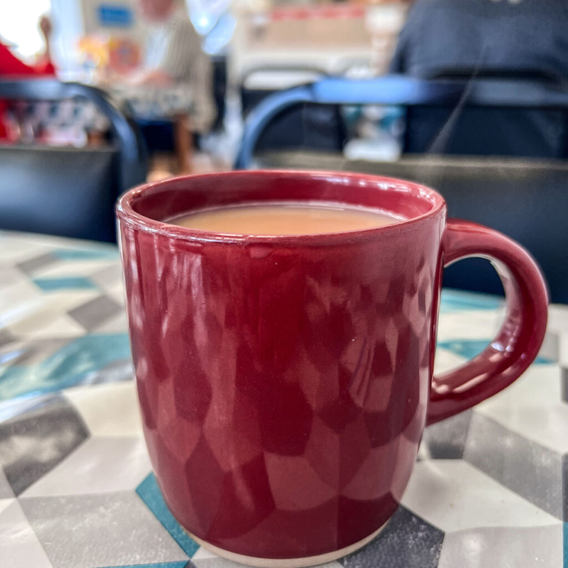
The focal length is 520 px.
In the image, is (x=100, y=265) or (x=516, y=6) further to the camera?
(x=516, y=6)

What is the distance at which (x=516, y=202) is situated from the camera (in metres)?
0.53

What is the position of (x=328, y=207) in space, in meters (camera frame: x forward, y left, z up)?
(0.30, -0.03, 0.04)

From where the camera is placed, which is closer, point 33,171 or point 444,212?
point 444,212

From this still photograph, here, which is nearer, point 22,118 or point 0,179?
point 0,179

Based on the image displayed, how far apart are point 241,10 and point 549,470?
16.6 feet

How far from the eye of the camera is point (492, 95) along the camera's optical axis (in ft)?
1.99

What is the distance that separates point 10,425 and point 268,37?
192 inches

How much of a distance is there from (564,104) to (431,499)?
0.52m

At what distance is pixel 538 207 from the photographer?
53 centimetres

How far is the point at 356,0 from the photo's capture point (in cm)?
417

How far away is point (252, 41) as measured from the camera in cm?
468

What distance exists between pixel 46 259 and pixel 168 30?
3161 mm

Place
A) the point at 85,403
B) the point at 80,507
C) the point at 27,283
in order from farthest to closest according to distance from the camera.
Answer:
the point at 27,283, the point at 85,403, the point at 80,507

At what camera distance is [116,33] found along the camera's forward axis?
16.9 ft

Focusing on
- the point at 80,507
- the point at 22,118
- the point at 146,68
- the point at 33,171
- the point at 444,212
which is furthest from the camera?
the point at 146,68

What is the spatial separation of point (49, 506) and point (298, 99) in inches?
24.3

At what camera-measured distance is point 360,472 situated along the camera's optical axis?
0.67 ft

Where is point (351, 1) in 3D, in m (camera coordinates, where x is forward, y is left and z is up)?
(4.21, -0.55, 2.29)

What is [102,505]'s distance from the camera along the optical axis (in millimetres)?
252

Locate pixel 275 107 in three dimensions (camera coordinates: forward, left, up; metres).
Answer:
(0.73, 0.01, 0.25)

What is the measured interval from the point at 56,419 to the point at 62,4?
5.47m

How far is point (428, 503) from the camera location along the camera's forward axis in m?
0.26
